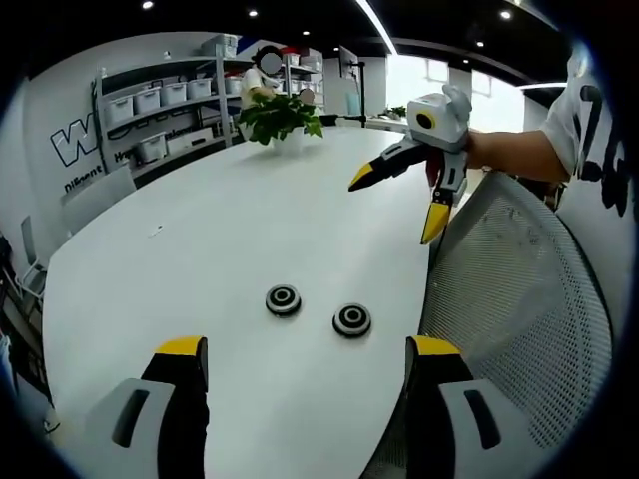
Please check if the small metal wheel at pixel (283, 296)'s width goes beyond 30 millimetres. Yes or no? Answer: Yes
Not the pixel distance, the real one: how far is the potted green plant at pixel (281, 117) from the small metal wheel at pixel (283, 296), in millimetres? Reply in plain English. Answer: The vector from the potted green plant at pixel (281, 117) to the small metal wheel at pixel (283, 296) has a length of 759 millimetres.
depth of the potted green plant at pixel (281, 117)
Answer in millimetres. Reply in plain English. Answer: The depth of the potted green plant at pixel (281, 117) is 740 millimetres.
